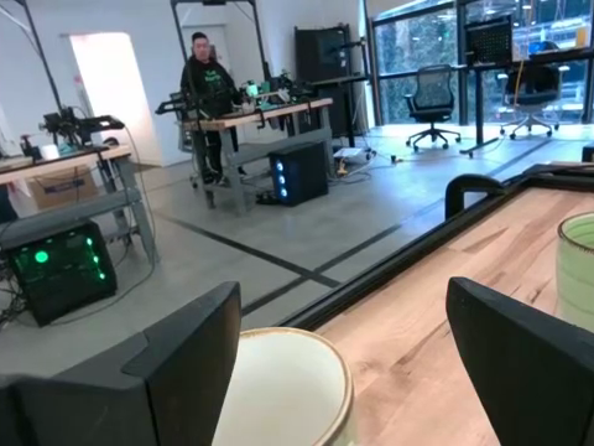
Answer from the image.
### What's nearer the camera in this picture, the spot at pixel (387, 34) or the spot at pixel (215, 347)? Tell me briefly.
The spot at pixel (215, 347), by the look of it.

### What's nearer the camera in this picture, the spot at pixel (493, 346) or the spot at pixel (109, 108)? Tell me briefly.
The spot at pixel (493, 346), by the look of it.

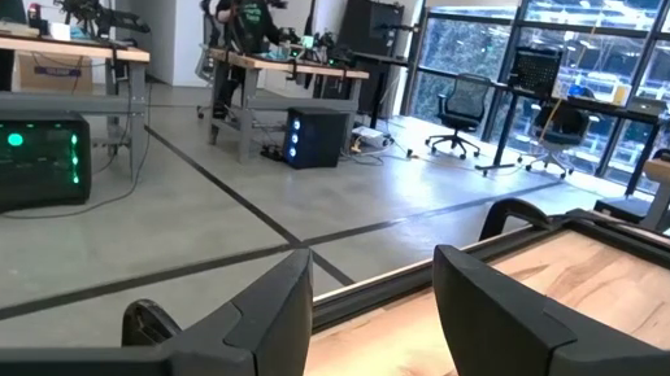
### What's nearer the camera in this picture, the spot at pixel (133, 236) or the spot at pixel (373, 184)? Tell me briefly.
The spot at pixel (133, 236), by the look of it.

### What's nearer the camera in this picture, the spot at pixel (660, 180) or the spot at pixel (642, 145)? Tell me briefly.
The spot at pixel (660, 180), by the look of it.

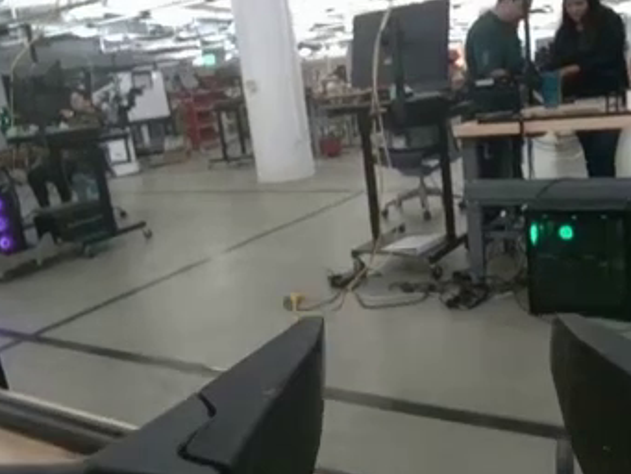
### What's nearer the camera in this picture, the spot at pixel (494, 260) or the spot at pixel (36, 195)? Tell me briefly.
The spot at pixel (494, 260), by the look of it.

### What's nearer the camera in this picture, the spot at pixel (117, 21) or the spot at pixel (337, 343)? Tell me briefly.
The spot at pixel (337, 343), by the look of it.

